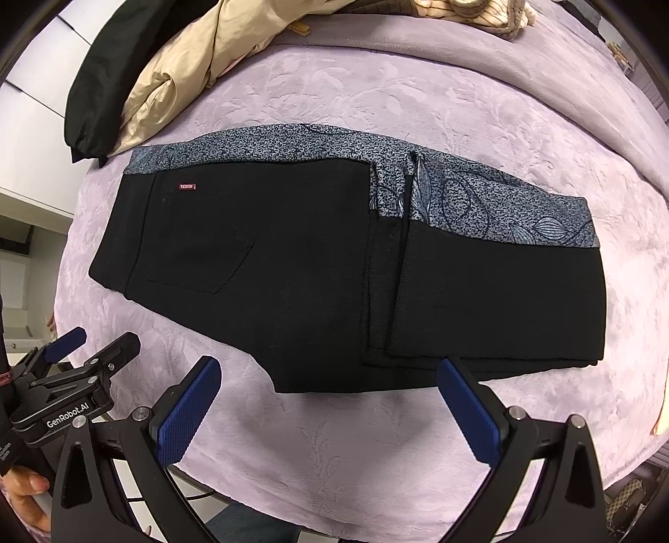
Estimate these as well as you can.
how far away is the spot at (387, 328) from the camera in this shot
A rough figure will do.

16 cm

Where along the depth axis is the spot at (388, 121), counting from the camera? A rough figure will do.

20 cm

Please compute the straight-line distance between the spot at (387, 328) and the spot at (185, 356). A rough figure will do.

18 cm

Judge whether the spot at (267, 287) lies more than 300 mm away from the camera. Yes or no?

no

